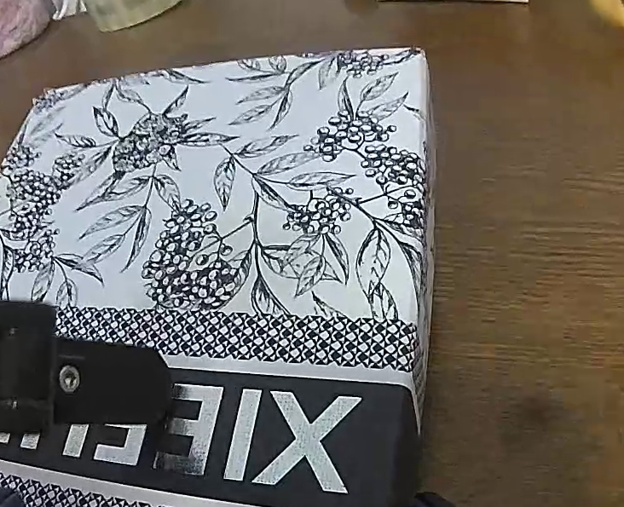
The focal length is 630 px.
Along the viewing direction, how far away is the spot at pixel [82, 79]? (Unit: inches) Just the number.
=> 18.6
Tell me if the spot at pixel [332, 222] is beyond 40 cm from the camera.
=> no
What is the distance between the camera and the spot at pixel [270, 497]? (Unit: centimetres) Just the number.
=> 11.8
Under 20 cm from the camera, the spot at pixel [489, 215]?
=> no
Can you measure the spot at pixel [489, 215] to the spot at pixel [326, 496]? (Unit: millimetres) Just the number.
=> 186
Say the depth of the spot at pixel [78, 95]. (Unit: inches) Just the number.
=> 8.9
